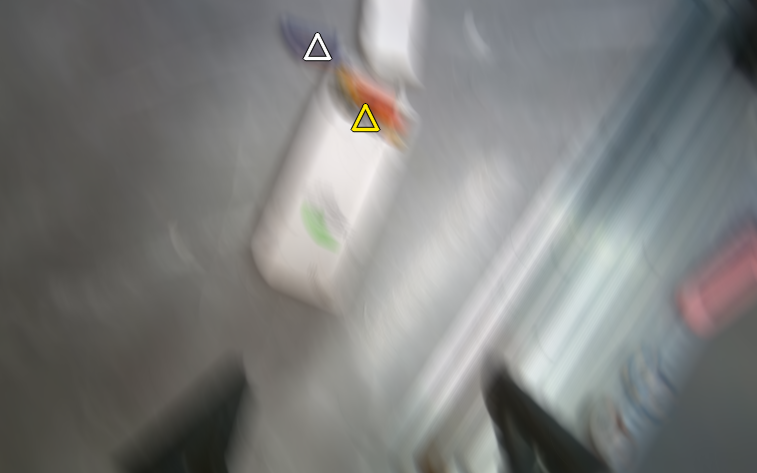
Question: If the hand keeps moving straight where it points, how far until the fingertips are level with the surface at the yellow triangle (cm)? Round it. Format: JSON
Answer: {"answer_cm": 13}

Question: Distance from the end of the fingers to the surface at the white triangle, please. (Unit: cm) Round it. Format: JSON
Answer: {"answer_cm": 19}

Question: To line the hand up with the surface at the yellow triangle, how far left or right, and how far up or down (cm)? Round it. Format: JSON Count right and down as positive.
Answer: {"right_cm": 0, "down_cm": -7}

